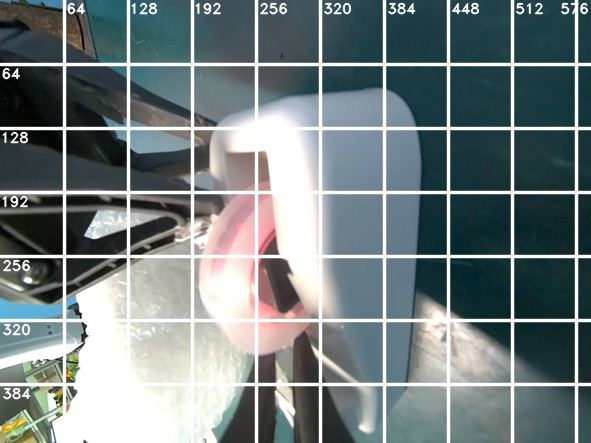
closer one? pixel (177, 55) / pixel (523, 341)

That's pixel (523, 341).

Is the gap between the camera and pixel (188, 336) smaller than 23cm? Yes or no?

yes

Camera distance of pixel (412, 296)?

It's 9.4cm away.

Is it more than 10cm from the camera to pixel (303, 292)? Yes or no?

no

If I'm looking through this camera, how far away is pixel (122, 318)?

Roughly 12.1cm from the viewpoint.

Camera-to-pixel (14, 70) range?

Approximately 7.8cm.

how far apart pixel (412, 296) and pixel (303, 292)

Close to 4.6cm.

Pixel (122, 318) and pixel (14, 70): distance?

~10.5cm

